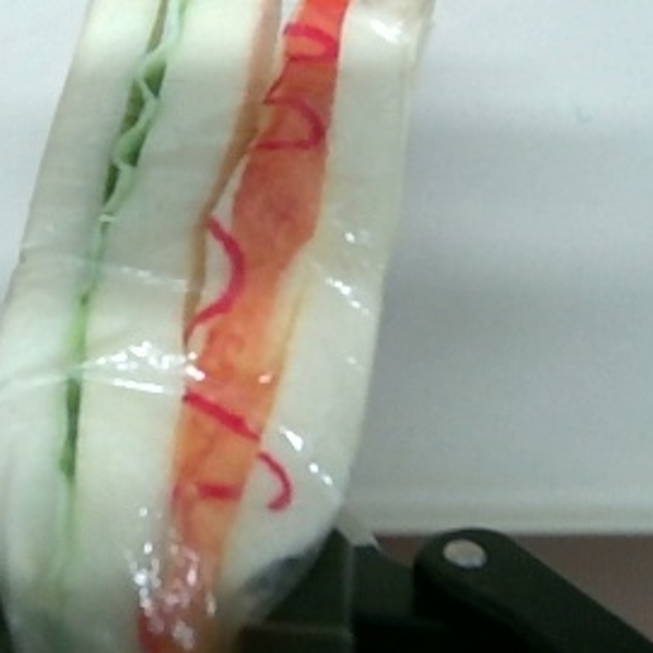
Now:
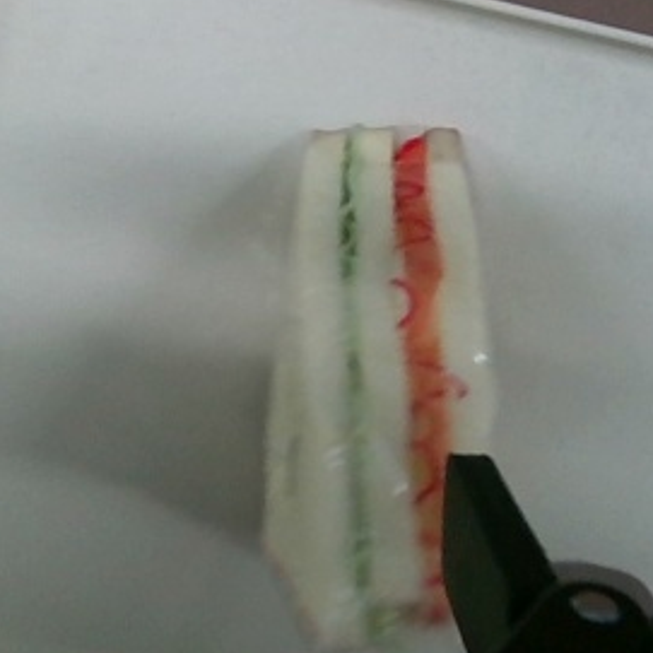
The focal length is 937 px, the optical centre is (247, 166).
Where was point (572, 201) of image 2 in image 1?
out of view
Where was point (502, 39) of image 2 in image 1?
out of view
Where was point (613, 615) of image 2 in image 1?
on the gripper
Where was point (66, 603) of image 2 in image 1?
out of view
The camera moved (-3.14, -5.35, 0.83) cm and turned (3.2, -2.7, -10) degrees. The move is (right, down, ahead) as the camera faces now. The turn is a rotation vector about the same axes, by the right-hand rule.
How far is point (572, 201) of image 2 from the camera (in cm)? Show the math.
In image 1: out of view, so can't triangulate
Depth by eye ≈ 30.0 cm
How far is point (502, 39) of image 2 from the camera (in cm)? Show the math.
In image 1: out of view, so can't triangulate
Depth by eye ≈ 29.1 cm
